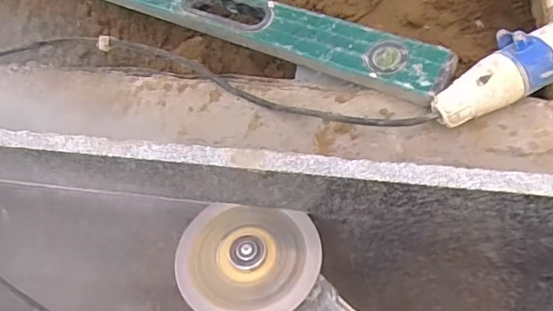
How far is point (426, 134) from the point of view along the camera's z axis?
0.51 metres

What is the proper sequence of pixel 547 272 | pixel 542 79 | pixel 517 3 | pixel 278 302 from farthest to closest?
pixel 517 3 → pixel 542 79 → pixel 547 272 → pixel 278 302

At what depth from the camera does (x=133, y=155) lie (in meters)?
0.40

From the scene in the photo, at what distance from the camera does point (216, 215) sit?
427 mm

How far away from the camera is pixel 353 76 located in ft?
1.78

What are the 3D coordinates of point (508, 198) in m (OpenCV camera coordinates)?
(0.155, 0.029, 0.354)

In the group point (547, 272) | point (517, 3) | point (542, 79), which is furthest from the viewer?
point (517, 3)

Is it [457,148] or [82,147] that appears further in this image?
[457,148]

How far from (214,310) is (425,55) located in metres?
0.32

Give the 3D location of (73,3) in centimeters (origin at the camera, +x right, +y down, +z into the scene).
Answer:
(-30.5, -23.0, 79.2)

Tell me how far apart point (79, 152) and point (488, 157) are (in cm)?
35.5

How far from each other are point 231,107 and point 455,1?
453 mm

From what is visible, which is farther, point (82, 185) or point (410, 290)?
point (410, 290)

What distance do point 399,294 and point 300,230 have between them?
187mm

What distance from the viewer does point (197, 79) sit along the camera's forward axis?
0.58m

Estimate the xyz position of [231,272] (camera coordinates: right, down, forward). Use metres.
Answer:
(-0.034, 0.088, 0.402)

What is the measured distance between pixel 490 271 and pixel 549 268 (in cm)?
4.7

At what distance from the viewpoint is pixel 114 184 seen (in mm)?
439

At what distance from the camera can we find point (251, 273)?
0.40m

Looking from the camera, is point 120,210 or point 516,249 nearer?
point 516,249

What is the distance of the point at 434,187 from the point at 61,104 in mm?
416

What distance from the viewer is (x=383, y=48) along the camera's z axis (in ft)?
1.77

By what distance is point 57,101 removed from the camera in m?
0.59
